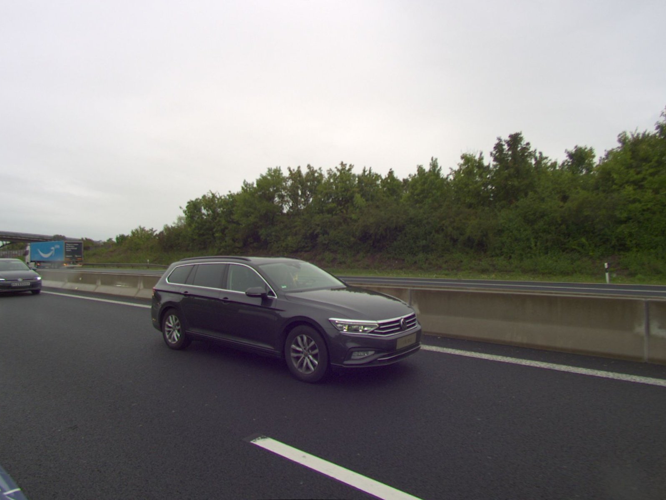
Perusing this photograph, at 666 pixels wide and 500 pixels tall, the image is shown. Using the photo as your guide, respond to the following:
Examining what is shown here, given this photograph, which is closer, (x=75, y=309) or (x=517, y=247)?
(x=75, y=309)

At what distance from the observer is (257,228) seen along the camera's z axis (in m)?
47.6

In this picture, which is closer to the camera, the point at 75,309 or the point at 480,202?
the point at 75,309

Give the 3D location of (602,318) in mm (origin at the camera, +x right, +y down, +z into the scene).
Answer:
(3804, 949, 6150)

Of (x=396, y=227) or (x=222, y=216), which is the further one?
(x=222, y=216)

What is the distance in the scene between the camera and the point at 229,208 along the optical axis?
4967cm

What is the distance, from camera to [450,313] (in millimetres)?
7447

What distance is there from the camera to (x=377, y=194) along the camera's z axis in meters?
42.3

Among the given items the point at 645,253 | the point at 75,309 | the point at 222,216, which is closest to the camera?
the point at 75,309

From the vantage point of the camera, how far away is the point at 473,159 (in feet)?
114

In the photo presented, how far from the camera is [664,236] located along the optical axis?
2520 centimetres

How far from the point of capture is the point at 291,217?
45125mm

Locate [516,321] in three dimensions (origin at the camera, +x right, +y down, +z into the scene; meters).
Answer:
(2.90, 1.10, 6.79)

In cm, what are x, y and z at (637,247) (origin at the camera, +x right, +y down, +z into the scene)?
(1814, -17, 2601)

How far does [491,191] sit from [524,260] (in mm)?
12499

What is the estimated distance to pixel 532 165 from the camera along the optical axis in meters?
32.0

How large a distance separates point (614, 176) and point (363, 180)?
1938cm

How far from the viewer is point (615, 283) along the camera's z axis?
873 inches

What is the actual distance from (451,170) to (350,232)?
34.2ft

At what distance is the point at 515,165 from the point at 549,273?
925cm

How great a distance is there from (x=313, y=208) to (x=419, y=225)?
1252 cm

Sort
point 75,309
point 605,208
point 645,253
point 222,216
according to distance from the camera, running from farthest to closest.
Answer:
point 222,216 > point 605,208 > point 645,253 > point 75,309

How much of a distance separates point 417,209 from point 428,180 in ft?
9.22
